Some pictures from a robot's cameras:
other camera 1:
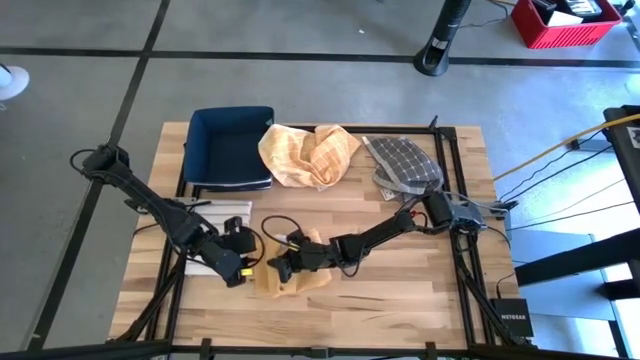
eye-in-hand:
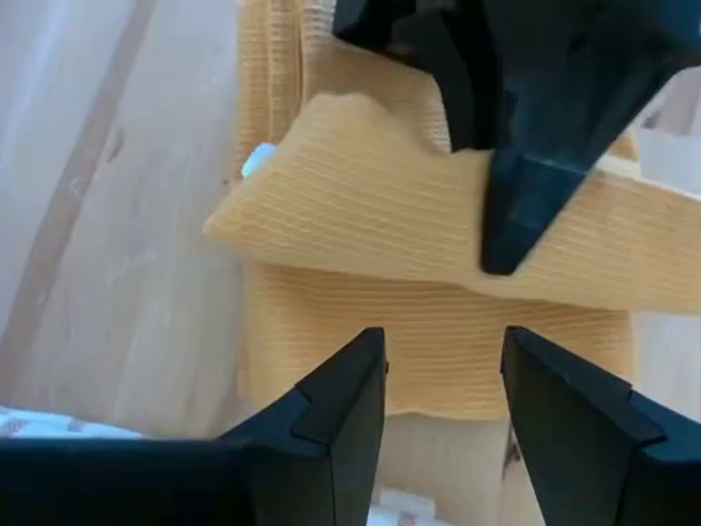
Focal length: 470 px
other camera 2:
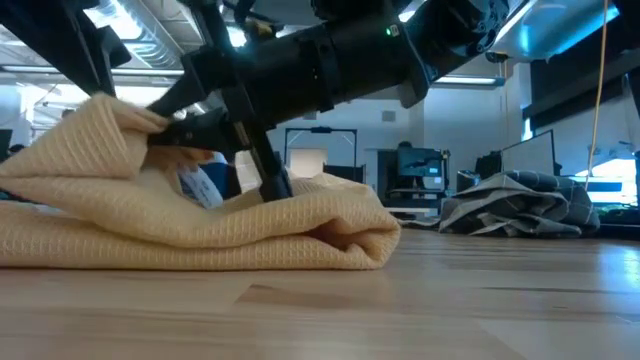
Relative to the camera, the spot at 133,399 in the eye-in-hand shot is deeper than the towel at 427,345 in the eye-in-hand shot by 1.6 inches.
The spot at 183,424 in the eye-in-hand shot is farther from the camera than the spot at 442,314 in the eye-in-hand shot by 1.4 inches.
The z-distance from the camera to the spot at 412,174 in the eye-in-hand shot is 5.3 inches.
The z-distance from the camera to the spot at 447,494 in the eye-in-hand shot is 8.0 inches.
